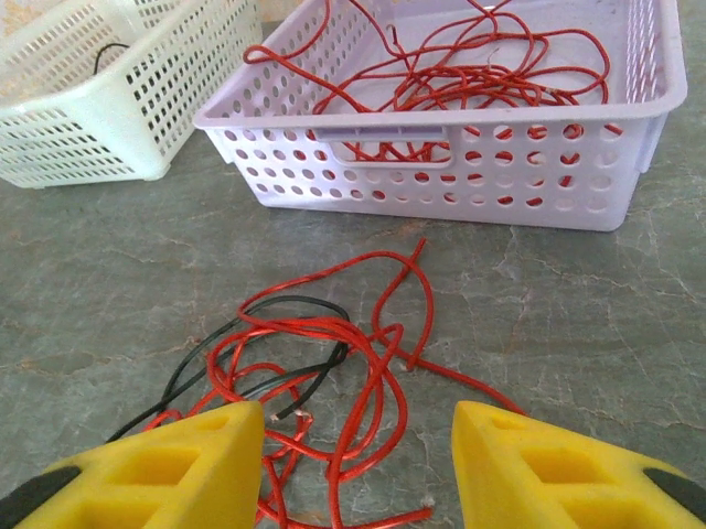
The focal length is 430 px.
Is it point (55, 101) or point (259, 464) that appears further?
point (55, 101)

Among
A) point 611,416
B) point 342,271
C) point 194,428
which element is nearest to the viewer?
point 194,428

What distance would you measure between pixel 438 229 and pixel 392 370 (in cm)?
9.6

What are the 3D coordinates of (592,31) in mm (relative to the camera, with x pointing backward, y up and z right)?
(-358, 193, 198)

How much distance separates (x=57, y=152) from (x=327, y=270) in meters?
0.277

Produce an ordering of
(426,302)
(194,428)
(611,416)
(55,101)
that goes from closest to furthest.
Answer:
(194,428), (611,416), (426,302), (55,101)

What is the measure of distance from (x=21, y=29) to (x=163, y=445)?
1.999 feet

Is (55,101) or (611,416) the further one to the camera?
(55,101)

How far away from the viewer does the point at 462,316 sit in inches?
8.73

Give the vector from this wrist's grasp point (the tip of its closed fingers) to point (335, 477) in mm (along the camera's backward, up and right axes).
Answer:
(-82, -54, -9)

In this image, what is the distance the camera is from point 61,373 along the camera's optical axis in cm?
26.9

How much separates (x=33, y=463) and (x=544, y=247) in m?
0.302

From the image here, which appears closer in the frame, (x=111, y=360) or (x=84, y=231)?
(x=111, y=360)

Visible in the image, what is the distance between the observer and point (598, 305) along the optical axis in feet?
0.676

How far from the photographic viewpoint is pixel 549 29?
1.245ft

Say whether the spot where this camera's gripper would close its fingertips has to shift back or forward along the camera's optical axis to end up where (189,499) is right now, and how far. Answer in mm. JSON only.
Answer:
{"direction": "back", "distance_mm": 37}

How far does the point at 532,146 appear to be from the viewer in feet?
0.644

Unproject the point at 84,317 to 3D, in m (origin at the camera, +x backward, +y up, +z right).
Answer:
(-0.298, -0.040, -0.190)

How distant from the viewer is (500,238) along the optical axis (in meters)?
0.248

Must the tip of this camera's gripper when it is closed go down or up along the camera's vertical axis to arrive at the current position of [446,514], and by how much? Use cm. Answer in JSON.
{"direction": "down", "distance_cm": 6.4}

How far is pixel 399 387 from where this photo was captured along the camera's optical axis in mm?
201

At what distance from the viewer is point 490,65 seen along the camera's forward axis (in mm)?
343

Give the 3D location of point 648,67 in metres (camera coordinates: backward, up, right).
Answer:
(-0.219, 0.099, 0.149)

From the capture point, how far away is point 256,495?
0.088 meters

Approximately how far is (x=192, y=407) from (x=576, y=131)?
22.6 centimetres

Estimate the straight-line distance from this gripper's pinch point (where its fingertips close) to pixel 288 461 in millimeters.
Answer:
118

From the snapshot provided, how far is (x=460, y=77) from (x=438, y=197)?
0.162 m
